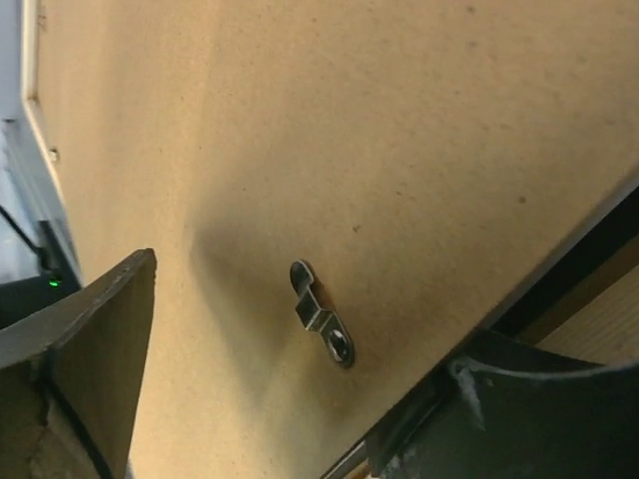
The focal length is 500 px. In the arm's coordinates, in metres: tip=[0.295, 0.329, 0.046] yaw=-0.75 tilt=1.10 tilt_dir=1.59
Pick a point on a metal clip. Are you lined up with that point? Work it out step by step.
Metal clip: at (303, 276)
Where the gripper would land, going straight down: (259, 255)
Offset right in the picture ≈ 0.029 m
Offset up in the picture ≈ 0.004 m
Picture right, in the arm's axes = (cos(yaw), sin(yaw)) = (cos(-0.75), sin(-0.75)) = (0.732, -0.682)
Picture up, in the arm's axes = (-sin(yaw), cos(yaw)) = (0.682, 0.732)
Move = offset right × picture right + offset up × picture up = 0.029 × (0.732, -0.682) + 0.004 × (0.682, 0.732) = (0.024, -0.017) m
Target = tip + move = (0.295, 0.329) + (0.024, -0.017) = (0.319, 0.312) m
Length of the move = √(0.024² + (-0.017)²) = 0.029 m
Lined up (within 0.02 m)? 0.029 ≥ 0.02, so no
